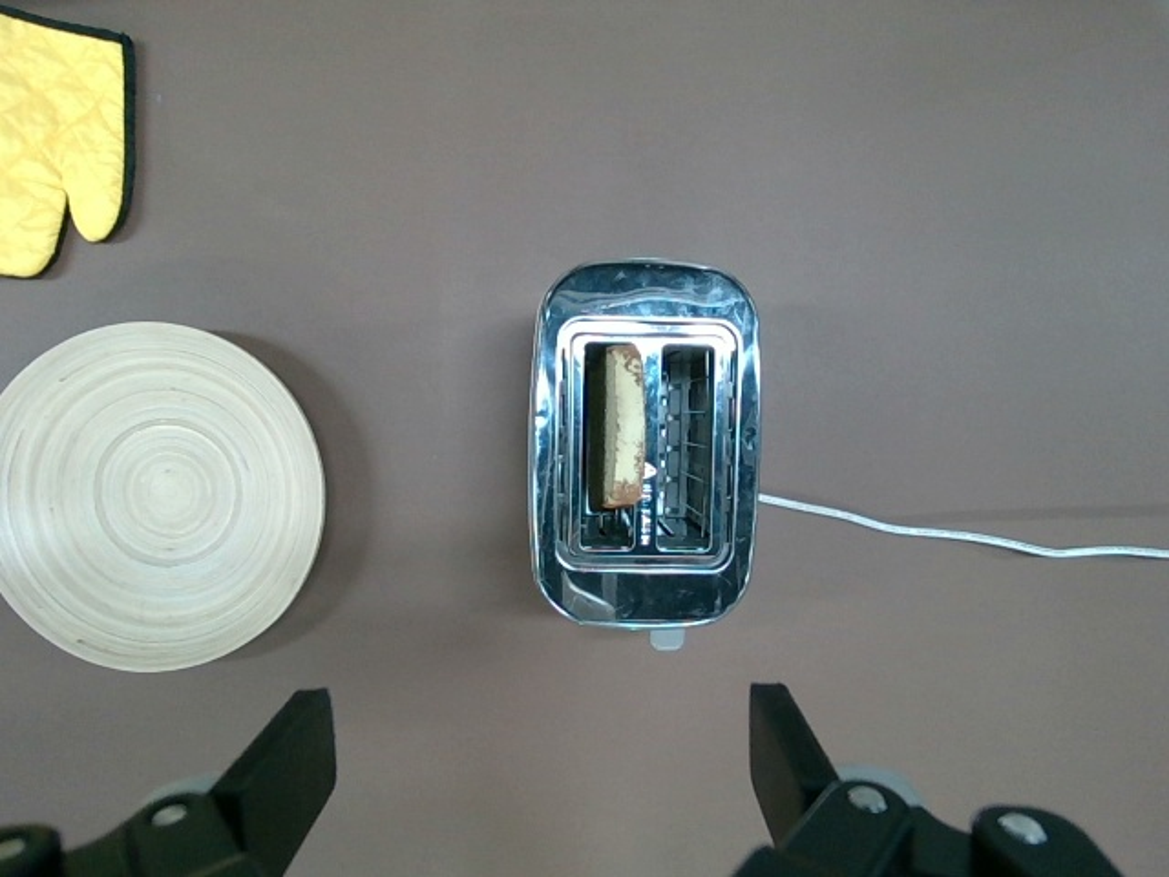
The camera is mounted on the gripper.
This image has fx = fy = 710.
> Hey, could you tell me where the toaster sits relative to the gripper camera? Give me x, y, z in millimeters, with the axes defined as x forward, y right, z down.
441, 34, 2
